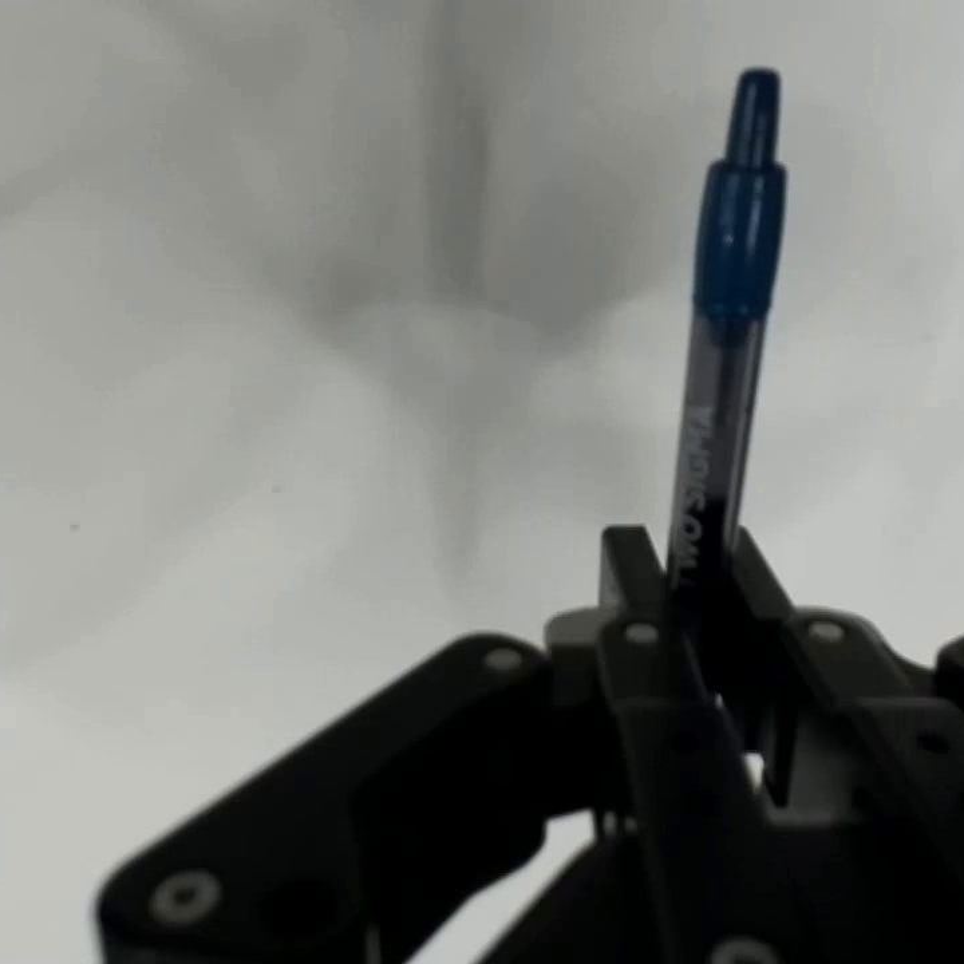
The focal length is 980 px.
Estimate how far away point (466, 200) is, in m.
0.23
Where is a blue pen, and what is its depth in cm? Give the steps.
Position in the image: (739, 232)
Edge pixels: (695, 612), (759, 70)
Size in the image = sqrt((759 - 695)^2 + (612 - 70)^2) = 546 px
Actual size ≈ 7.9 cm
Depth = focal length * actual size / size in the image = 980 * 7.9 / 546 = 14.2 cm
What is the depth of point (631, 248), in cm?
23.4
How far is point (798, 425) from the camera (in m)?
0.26
